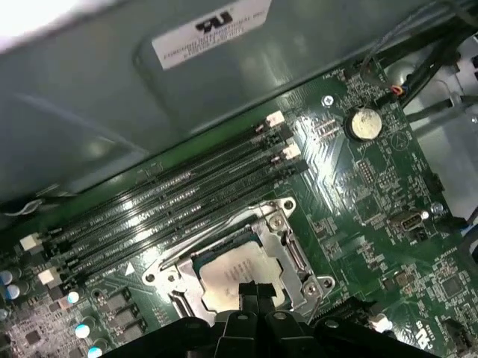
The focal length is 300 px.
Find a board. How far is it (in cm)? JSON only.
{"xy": [355, 184], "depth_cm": 19.0}
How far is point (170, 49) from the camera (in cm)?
7.1
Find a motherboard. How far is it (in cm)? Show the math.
Pixel: (309, 197)
Endpoints: (49, 211), (448, 210)
Size in the image = √((448 − 49)² + (211 − 210)²) = 399 px
Actual size ≈ 25.3 cm
Depth = focal length × actual size ÷ size in the image = 300 × 25.3 ÷ 399 = 19.0 cm
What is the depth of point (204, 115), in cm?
15.0
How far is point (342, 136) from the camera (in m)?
0.189
